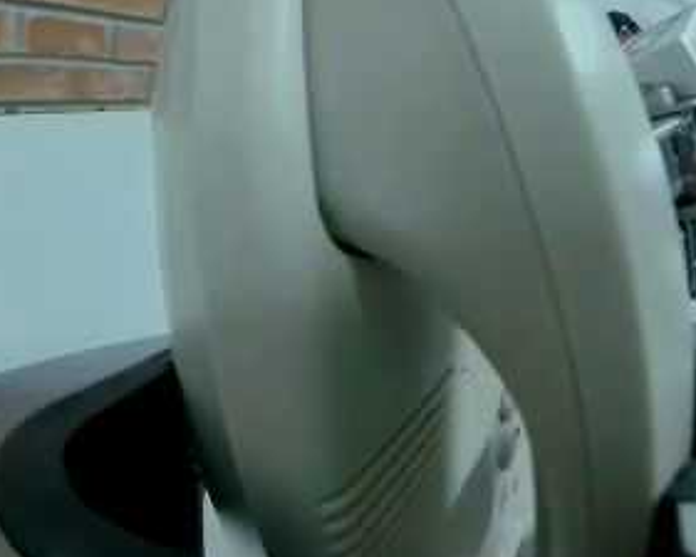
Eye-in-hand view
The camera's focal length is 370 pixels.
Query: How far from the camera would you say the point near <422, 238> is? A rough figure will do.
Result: 0.06 m.
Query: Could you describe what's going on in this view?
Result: A large, smooth, pale grey-green object with curved sides and a set of ridges fills most of the view, very close to the camera. To the left are a plain pale surface and a dark curved shape, with some brickwork above. Various items are partly visible along the right edge.
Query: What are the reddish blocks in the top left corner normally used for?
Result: Building walls.
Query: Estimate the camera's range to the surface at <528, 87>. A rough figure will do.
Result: 0.05 m.
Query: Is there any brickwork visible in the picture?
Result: Yes, at the top left.
